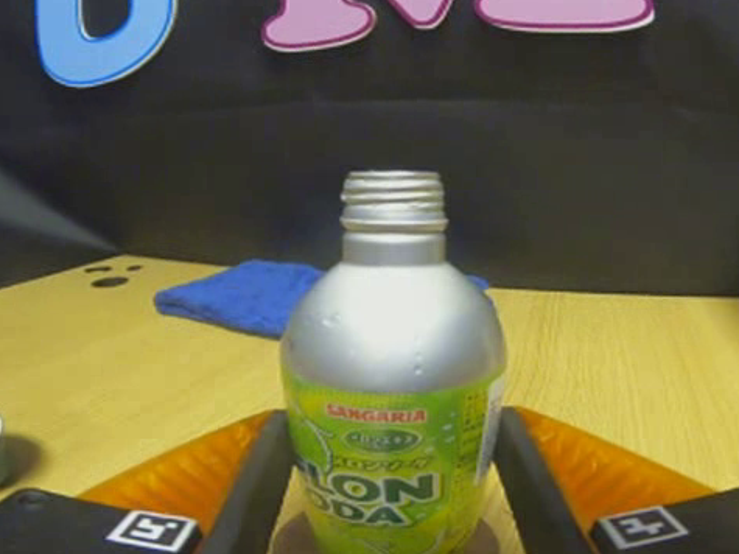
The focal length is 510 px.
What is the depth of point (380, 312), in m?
0.12
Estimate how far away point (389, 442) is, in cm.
11.5
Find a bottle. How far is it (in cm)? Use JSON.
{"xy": [392, 349], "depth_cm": 11.2}
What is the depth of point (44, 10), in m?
0.51
